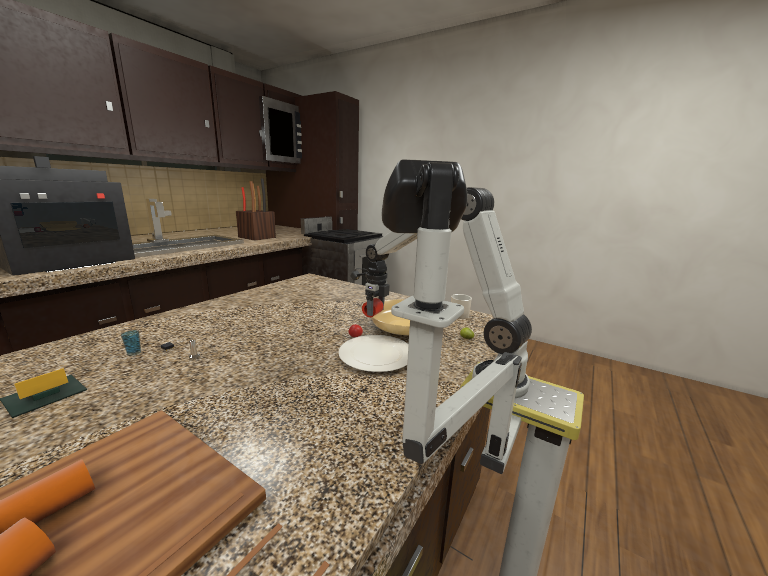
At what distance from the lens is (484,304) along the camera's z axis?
366.8 cm

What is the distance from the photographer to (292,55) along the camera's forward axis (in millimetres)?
4074

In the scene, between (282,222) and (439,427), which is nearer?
(439,427)

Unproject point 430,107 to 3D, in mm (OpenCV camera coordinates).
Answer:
(494, -1918, 3494)

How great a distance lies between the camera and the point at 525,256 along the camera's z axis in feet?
10.892

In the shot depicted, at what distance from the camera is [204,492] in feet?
1.913

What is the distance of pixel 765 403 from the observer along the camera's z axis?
8.284 ft

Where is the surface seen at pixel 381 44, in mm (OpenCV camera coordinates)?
(-28, -2686, 3626)

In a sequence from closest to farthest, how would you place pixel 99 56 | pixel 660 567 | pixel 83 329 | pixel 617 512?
1. pixel 660 567
2. pixel 617 512
3. pixel 83 329
4. pixel 99 56

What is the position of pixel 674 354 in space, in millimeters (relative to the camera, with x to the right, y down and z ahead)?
(2515, 576, 2846)

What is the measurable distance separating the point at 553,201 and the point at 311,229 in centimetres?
248.4

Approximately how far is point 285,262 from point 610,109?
326.2cm

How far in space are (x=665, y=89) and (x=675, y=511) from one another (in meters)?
2.849

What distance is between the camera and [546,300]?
10.851 feet

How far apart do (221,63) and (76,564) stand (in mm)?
4794

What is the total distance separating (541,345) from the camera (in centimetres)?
334.6

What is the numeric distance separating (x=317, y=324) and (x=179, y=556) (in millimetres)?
913

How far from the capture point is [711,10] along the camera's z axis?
2.292m

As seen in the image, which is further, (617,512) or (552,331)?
(552,331)

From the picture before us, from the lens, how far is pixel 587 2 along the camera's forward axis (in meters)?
2.631

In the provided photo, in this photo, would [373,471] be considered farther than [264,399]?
No

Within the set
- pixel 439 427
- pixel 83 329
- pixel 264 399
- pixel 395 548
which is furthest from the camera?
pixel 83 329

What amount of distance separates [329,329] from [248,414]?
21.04 inches
